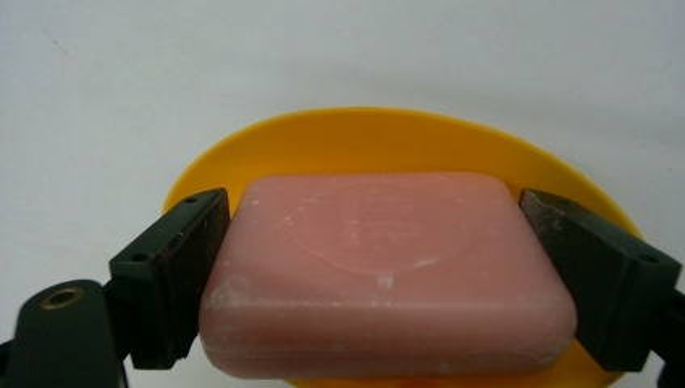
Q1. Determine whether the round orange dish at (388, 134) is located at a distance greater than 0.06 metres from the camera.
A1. Yes

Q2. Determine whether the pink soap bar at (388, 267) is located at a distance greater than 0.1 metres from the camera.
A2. No

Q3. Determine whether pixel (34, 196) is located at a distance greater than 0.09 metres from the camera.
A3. Yes

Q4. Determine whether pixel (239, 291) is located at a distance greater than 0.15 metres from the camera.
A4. No

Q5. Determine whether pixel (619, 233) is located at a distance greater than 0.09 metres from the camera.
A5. No

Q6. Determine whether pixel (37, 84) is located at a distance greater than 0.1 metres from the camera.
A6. Yes

